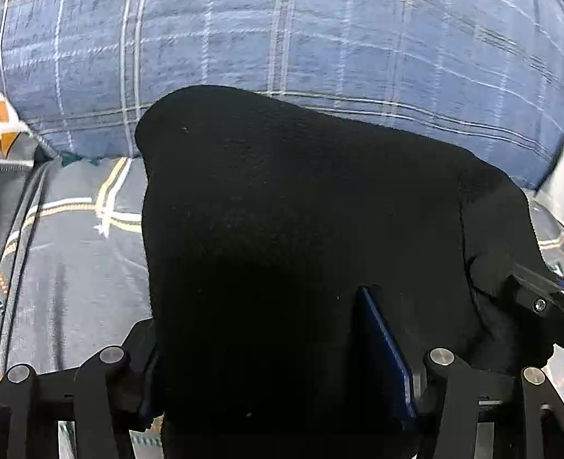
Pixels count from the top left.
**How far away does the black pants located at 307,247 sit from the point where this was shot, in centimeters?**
Around 10.5 centimetres.

